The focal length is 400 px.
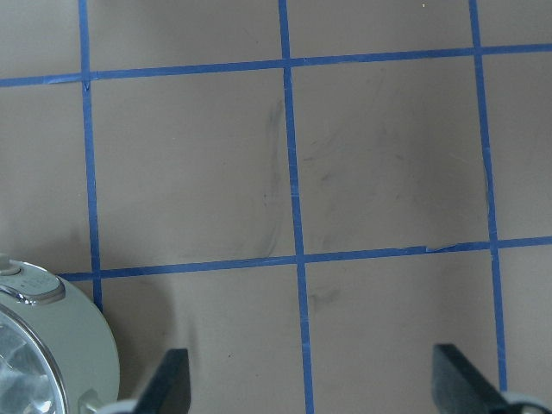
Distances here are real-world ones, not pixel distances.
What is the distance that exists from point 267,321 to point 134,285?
165 millimetres

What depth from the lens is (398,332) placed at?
1.581 ft

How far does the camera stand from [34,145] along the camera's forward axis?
0.475m

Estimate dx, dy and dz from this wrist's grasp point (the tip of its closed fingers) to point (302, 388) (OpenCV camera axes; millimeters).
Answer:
(15, 161, 319)

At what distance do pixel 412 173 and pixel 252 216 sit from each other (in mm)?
201

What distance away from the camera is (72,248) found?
47.4 cm

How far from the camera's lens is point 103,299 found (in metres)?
0.474

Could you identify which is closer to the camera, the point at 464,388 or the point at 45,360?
the point at 464,388

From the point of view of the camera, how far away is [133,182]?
0.477 m

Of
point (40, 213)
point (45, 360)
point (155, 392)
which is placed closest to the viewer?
point (155, 392)

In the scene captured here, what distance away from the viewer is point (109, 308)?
47.4 cm

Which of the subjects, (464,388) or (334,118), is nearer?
(464,388)

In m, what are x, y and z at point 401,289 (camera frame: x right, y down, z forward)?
(0.146, 0.103, 0.483)

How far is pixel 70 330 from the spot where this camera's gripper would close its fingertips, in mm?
312

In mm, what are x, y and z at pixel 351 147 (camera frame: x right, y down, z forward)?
(85, -69, 484)

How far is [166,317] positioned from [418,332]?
1.000 ft

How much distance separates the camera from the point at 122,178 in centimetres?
47.7

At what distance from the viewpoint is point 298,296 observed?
0.480 m

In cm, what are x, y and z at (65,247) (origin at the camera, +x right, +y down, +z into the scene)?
(-25.7, 5.1, 47.4)

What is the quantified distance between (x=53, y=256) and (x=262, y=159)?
0.902 feet

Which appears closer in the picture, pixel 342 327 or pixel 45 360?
pixel 45 360

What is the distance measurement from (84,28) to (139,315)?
0.352 m

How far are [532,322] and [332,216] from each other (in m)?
0.278

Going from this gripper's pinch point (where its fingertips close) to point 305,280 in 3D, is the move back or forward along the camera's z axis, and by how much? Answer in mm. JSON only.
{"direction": "forward", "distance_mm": 321}

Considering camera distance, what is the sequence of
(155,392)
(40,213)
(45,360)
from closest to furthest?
(155,392) → (45,360) → (40,213)

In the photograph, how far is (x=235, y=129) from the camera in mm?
481

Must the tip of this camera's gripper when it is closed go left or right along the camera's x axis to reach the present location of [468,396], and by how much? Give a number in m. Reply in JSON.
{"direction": "right", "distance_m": 0.044}
